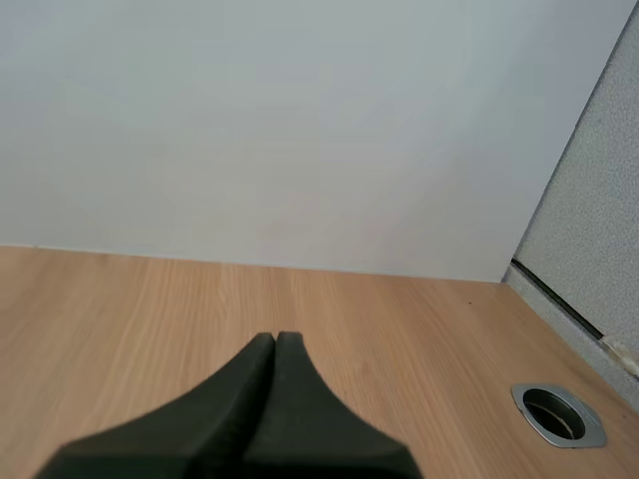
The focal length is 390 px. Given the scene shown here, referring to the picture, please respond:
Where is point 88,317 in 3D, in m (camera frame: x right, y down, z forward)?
(-0.212, 0.067, 0.348)

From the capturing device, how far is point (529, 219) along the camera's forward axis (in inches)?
20.70

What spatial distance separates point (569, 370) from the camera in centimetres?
42.9

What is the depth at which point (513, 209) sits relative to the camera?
0.512m

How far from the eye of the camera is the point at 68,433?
0.846 feet

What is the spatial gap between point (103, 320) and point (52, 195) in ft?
0.499

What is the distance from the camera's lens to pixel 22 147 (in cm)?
36.8

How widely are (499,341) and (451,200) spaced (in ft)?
0.588

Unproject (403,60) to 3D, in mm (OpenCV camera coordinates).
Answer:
(83, -186, 390)

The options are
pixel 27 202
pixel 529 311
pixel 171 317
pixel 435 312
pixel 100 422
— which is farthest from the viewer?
pixel 529 311

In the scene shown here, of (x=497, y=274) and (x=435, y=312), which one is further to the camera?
(x=497, y=274)

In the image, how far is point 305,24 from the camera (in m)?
0.358

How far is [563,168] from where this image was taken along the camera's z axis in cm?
48.6

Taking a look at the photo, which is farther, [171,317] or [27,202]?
[27,202]

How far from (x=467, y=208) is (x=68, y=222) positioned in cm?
46.8

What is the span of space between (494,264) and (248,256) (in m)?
0.349

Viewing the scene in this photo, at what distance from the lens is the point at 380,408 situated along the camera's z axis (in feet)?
1.083
